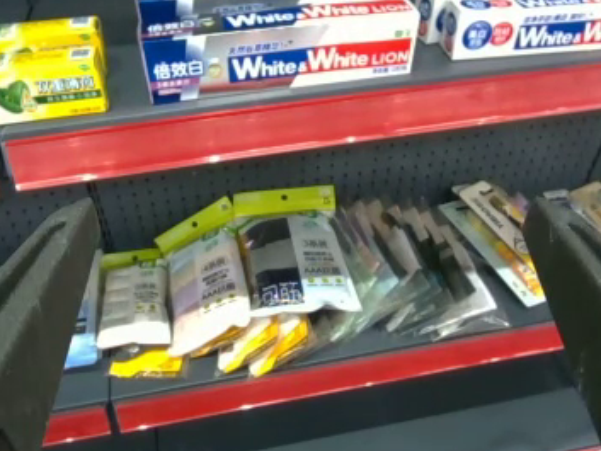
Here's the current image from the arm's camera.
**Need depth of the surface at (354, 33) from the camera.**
47.3 centimeters

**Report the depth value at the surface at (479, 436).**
109.6 centimeters

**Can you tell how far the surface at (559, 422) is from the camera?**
112.2 centimeters

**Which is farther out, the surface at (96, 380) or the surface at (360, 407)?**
the surface at (360, 407)

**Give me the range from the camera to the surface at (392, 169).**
96.2 centimeters

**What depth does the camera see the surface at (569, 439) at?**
109.4 centimeters

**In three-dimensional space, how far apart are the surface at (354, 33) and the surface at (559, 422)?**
96.3 centimeters

